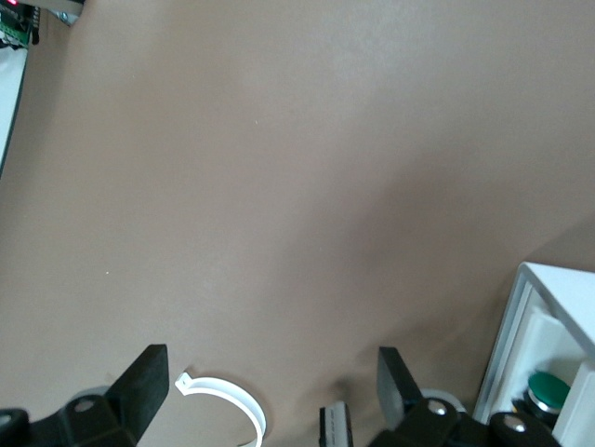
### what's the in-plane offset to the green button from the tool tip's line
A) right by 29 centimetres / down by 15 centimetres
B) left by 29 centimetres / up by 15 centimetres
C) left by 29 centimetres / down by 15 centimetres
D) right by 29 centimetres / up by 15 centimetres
A) right by 29 centimetres / down by 15 centimetres

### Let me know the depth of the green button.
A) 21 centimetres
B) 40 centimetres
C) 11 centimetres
B) 40 centimetres

